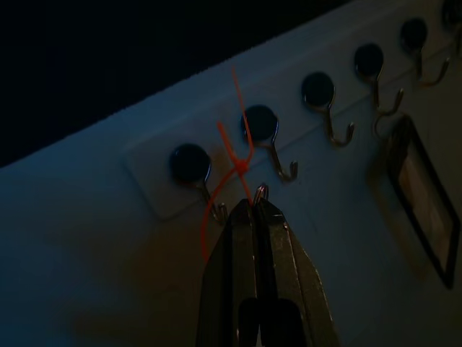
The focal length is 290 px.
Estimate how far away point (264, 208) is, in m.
0.095
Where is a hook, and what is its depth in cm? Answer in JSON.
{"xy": [262, 121], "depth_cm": 15.2}
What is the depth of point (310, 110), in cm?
16.4
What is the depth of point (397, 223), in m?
0.194
